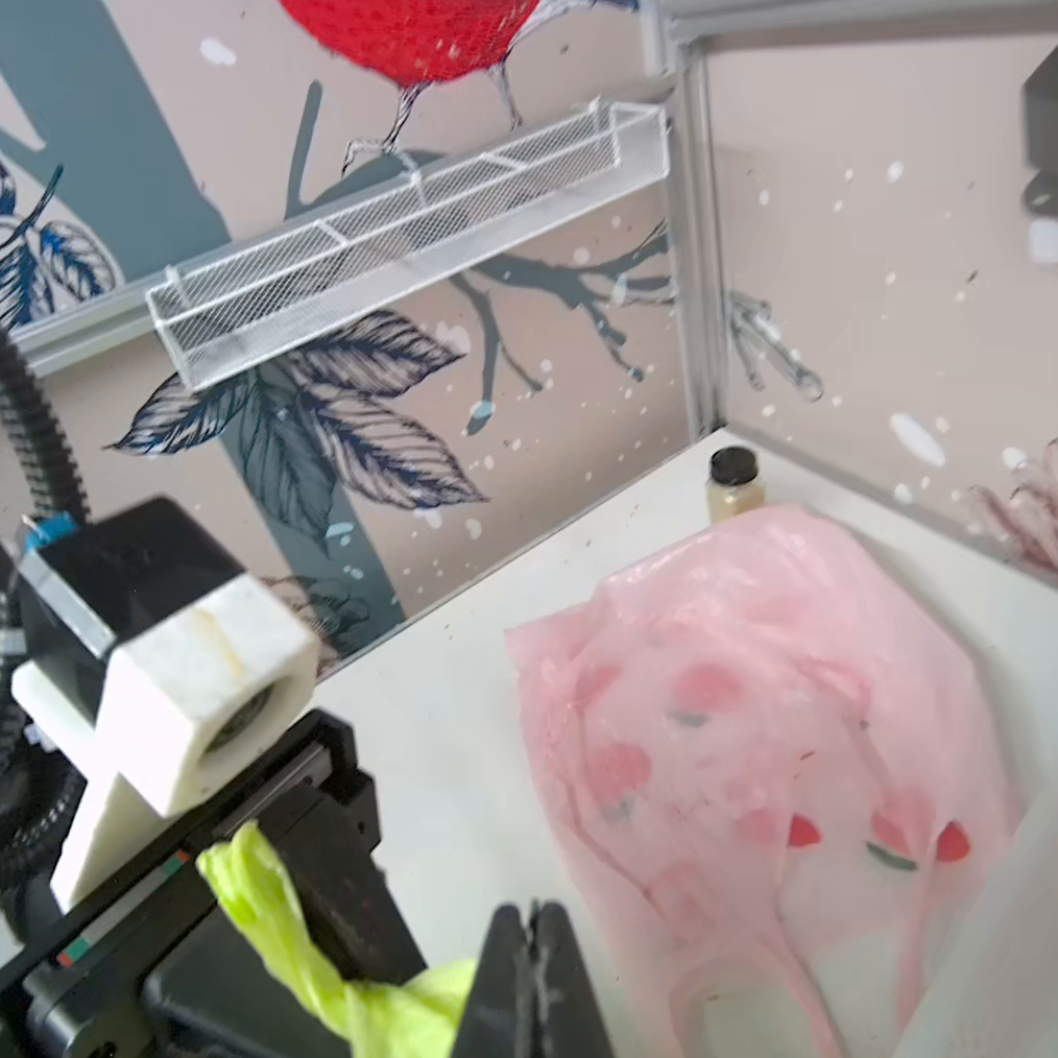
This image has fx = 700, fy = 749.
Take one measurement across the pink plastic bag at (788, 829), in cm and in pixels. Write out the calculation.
True size ~ 28.9 cm
Edge pixels: (598, 919), (993, 734)
Apparent size = sqrt((993 - 598)**2 + (919 - 734)**2) = 436 px
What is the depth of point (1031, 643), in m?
0.551
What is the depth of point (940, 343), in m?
0.631
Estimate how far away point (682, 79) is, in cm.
69.6
